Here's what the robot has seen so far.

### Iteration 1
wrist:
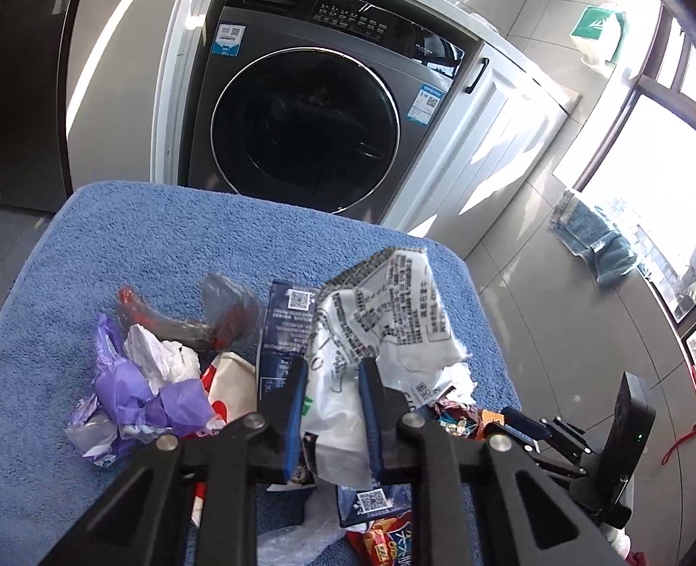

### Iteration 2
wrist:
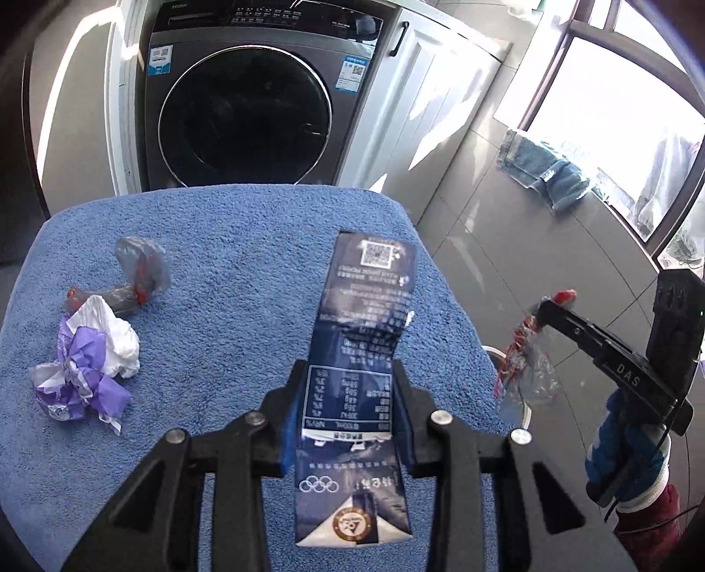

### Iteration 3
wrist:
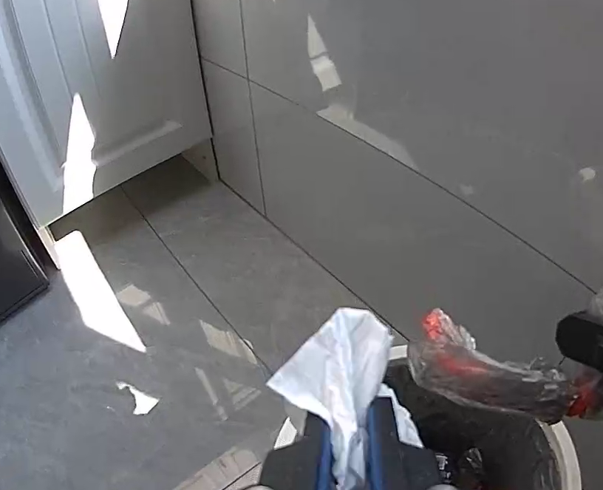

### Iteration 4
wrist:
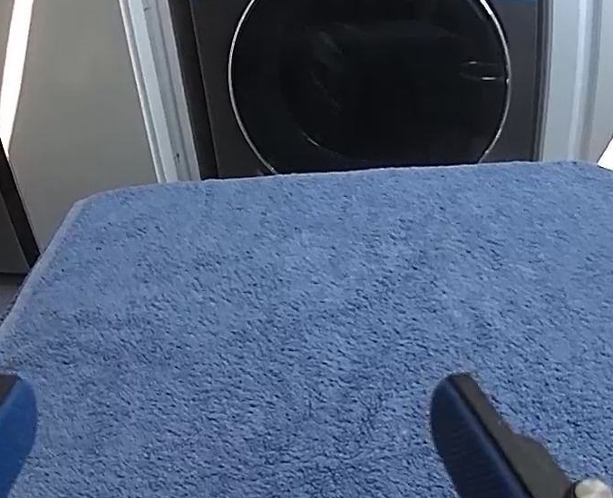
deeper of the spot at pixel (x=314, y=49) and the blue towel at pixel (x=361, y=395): the spot at pixel (x=314, y=49)
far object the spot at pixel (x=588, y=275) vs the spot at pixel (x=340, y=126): the spot at pixel (x=340, y=126)
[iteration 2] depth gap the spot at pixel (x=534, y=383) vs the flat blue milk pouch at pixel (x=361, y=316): 46 mm
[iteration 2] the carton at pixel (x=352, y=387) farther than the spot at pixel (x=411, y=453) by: 26 mm
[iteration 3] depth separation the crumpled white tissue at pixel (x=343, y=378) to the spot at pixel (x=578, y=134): 191 mm
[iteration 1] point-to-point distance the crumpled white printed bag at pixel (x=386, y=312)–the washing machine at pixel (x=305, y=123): 656 mm
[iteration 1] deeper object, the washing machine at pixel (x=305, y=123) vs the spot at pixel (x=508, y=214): the spot at pixel (x=508, y=214)
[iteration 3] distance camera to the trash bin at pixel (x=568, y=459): 290 mm
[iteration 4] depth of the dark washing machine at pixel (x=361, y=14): 831 mm
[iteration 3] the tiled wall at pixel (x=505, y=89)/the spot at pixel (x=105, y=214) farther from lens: the spot at pixel (x=105, y=214)
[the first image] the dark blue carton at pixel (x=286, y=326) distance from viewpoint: 174 mm
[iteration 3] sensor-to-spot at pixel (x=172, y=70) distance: 787 mm
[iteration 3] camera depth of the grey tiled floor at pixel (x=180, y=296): 787 mm
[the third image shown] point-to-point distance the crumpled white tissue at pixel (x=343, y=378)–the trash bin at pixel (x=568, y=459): 301 mm
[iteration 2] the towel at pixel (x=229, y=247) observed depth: 272 mm
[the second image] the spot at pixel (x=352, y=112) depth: 636 mm
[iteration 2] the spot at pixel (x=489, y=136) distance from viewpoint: 698 mm
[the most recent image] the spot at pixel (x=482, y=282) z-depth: 416 mm
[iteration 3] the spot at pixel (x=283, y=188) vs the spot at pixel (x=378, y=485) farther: the spot at pixel (x=283, y=188)
